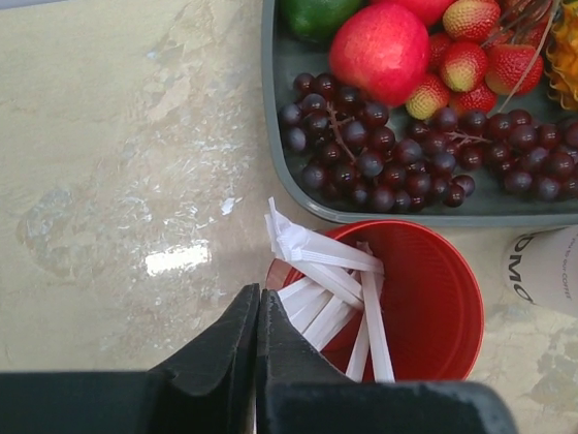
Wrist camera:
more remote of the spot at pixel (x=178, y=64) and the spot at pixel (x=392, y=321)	the spot at pixel (x=178, y=64)
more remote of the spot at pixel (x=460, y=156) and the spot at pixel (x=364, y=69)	the spot at pixel (x=460, y=156)
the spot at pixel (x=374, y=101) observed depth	12.6 inches
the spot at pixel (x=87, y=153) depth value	13.5 inches
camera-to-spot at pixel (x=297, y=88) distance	13.5 inches
